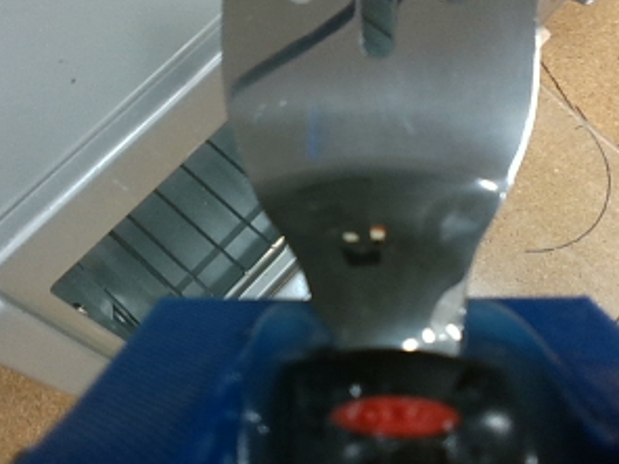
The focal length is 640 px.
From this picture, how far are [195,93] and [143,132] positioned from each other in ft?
0.070

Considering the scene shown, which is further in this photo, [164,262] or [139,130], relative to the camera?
[164,262]

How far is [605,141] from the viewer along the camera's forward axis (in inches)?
18.16

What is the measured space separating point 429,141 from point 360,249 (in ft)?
0.059

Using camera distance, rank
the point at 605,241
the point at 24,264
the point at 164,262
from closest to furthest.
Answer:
1. the point at 24,264
2. the point at 164,262
3. the point at 605,241

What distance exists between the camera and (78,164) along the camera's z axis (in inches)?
7.82

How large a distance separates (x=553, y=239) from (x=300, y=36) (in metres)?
0.386

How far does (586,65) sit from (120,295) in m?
0.379

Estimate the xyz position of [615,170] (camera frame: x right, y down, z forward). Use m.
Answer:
(0.217, -0.044, 0.453)

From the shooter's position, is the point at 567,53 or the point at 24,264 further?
the point at 567,53

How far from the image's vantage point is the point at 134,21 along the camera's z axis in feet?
0.693

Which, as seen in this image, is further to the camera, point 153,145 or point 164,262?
point 164,262

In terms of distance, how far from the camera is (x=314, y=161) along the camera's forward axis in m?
0.090

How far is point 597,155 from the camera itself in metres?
0.456

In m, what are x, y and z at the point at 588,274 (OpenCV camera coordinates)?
(0.188, 0.029, 0.431)

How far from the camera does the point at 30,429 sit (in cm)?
41.0

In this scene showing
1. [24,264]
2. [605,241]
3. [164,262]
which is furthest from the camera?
[605,241]

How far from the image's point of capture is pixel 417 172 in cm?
8.8

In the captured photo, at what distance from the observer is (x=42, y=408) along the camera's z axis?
0.413 m

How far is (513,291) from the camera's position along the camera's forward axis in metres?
0.428

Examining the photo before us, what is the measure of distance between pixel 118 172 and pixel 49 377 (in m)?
0.077

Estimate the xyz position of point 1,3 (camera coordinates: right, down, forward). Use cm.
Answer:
(-10.2, -7.6, 21.4)

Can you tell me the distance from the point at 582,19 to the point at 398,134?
1.552 ft
